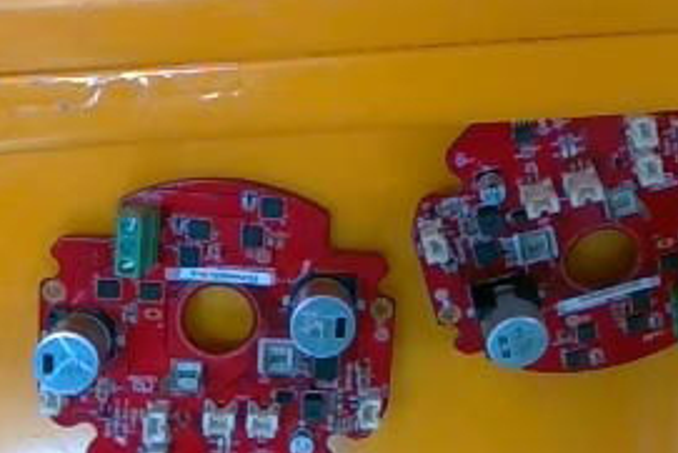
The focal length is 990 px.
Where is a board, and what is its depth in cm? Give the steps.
Position in the image: (156, 414)
Edge pixels: (38, 345), (391, 345)
Apparent size = 391 - 38 = 353 px
True size ≈ 8.8 cm
Distance = focal length × true size / apparent size = 990 × 8.8 / 353 = 24.7 cm
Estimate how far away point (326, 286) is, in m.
0.246
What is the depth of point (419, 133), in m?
0.249
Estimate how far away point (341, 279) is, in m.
0.255
